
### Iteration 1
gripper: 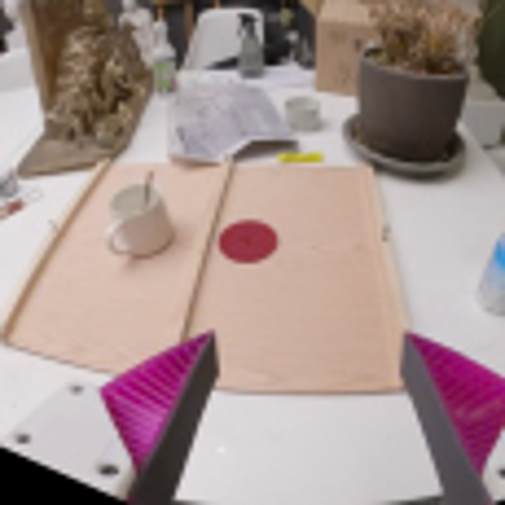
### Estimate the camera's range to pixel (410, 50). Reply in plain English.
From where the picture was taken, pixel (410, 50) is about 58.8 centimeters away.

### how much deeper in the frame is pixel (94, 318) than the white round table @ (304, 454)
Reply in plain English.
The difference in camera distance, pixel (94, 318) minus the white round table @ (304, 454), is 14.0 centimeters.

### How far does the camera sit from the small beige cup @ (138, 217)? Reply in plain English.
The depth of the small beige cup @ (138, 217) is 52.8 centimeters.


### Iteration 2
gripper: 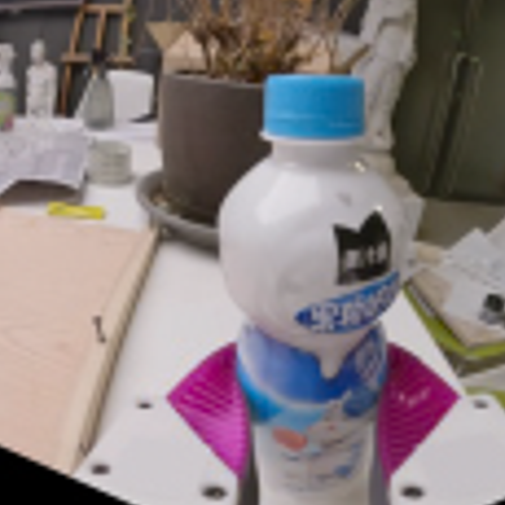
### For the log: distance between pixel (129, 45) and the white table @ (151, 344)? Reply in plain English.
Pixel (129, 45) and the white table @ (151, 344) are 240.1 centimeters apart.

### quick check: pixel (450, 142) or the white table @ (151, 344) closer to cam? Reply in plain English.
Pixel (450, 142) and the white table @ (151, 344) differ in depth, and the closer of them is the white table @ (151, 344).

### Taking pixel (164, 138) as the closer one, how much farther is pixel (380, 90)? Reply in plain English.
The camera's distance to pixel (380, 90) is greater than its distance to pixel (164, 138) by 150.4 centimeters.

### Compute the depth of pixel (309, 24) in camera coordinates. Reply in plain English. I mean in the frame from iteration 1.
Relative to the camera, pixel (309, 24) sits at a depth of 208.3 centimeters.

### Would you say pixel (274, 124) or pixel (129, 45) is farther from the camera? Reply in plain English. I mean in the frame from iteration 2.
Comparing how far pixel (274, 124) and pixel (129, 45) are from the camera, the farther is pixel (129, 45).

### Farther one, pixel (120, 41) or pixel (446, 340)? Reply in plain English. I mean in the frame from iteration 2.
Ranking pixel (120, 41) and pixel (446, 340) by depth, the farther comes out as pixel (120, 41).

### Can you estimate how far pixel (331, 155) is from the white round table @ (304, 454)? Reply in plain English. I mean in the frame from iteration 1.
In the real scene, the white round table @ (304, 454) and pixel (331, 155) are separated by 58.7 centimeters, point to point.

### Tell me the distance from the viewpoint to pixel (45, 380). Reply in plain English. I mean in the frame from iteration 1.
The distance from the camera to pixel (45, 380) is 42.5 centimeters.

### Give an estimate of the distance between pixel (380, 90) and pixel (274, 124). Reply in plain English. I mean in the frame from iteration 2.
Straight-line distance, pixel (380, 90) to pixel (274, 124): 222.0 centimeters.

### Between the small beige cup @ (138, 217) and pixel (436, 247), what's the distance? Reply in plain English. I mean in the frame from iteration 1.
The direct distance between the small beige cup @ (138, 217) and pixel (436, 247) works out to 45.0 centimeters.

